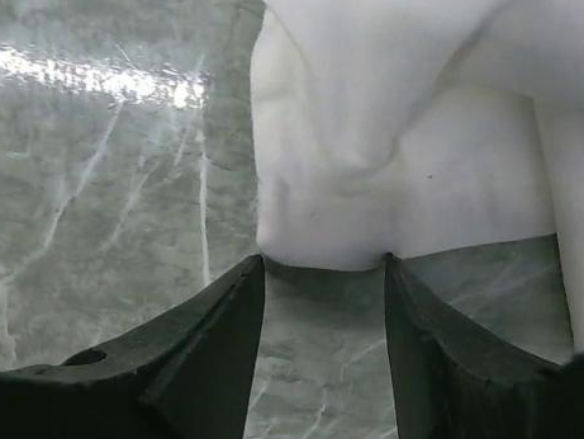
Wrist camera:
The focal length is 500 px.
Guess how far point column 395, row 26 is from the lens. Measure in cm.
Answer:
The depth is 10.6 cm.
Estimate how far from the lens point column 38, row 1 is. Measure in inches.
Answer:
5.1 in, roughly.
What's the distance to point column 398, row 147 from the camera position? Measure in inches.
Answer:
Roughly 5.1 in from the viewpoint.
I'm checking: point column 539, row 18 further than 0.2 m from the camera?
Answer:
no
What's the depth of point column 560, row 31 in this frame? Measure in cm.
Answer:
Close to 9.8 cm.
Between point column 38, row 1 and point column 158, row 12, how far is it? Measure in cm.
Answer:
My estimate is 3.0 cm.
